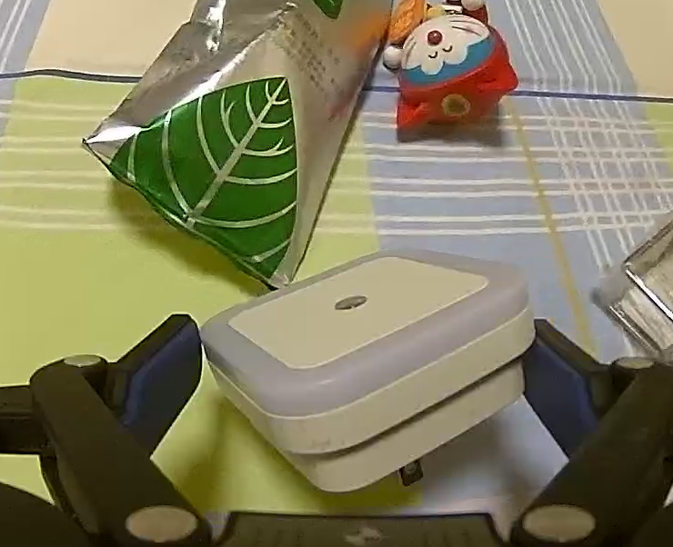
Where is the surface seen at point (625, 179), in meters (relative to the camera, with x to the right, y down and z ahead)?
(0.128, -0.039, 0.280)

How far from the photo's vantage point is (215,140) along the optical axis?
8.63 inches

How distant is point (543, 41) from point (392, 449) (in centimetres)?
26.4

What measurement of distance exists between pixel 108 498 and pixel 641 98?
0.320 meters

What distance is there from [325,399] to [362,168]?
160mm

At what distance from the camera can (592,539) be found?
0.061 meters

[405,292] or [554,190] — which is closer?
[405,292]

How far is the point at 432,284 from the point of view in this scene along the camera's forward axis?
0.141 meters

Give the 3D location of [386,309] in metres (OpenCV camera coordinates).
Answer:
(0.010, 0.007, 0.136)

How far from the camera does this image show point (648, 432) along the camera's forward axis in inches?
3.16

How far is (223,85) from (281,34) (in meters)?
0.030

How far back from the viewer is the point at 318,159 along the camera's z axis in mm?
245

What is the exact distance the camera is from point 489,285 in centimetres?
13.2

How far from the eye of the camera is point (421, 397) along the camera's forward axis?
0.122 meters

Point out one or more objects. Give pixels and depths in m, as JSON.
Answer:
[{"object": "green leaf", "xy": [244, 98], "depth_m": 0.223}, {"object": "white square night-light plug", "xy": [369, 353], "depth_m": 0.121}]

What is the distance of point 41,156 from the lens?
0.796ft

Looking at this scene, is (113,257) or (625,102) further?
(625,102)

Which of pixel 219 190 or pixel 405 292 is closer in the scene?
pixel 405 292
